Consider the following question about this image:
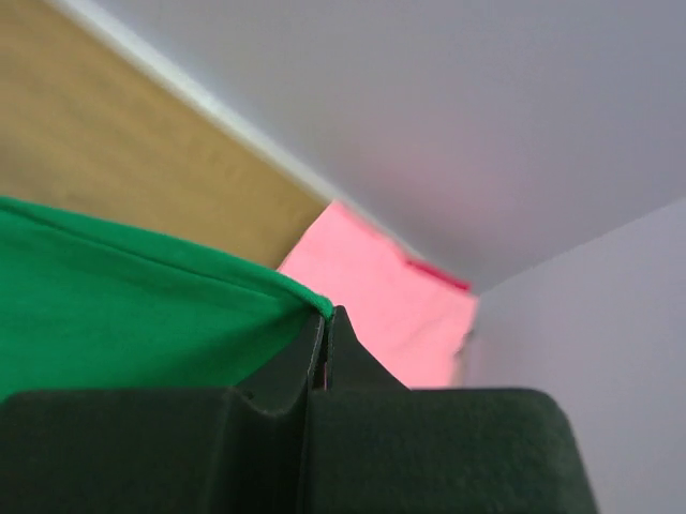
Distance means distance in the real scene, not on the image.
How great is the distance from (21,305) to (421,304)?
0.493 metres

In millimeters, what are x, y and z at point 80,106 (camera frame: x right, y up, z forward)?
(-354, 204, 555)

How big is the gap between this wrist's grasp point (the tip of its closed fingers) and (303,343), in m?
0.042

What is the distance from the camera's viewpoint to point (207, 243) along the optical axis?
563 mm

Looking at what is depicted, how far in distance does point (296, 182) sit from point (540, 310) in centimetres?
42.1

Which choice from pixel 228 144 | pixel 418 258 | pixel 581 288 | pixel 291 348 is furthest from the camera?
pixel 418 258

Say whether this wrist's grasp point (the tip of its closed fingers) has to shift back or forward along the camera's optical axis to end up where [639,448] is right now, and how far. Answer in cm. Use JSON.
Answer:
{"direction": "forward", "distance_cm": 22.9}

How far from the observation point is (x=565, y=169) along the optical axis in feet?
1.751

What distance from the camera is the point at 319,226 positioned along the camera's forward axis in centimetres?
58.7

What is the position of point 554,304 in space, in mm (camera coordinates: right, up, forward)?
(290, -63, 581)

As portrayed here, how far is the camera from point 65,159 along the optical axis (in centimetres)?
51.6

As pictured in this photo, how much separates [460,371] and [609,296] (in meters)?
0.252

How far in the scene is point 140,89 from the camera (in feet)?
2.014

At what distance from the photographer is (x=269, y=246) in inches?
24.03

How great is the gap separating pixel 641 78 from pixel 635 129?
0.191ft

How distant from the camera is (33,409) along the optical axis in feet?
0.110

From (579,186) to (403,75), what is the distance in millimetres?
269

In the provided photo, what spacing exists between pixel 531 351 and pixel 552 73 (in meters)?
0.349

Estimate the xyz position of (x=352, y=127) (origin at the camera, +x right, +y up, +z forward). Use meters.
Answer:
(0.009, 0.191, 0.610)

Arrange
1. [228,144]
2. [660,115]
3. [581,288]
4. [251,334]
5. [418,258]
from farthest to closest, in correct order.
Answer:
[418,258] → [228,144] → [581,288] → [660,115] → [251,334]

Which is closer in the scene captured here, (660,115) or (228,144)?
(660,115)

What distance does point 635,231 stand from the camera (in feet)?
1.750

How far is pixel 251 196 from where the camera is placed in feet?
2.076

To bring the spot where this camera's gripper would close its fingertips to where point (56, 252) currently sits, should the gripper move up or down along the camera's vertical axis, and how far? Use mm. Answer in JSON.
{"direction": "up", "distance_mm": 22}

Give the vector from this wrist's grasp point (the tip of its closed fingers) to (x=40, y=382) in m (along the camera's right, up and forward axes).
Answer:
(-0.114, -0.029, 0.014)

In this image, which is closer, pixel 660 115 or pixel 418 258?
pixel 660 115

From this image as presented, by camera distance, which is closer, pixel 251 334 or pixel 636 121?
pixel 251 334
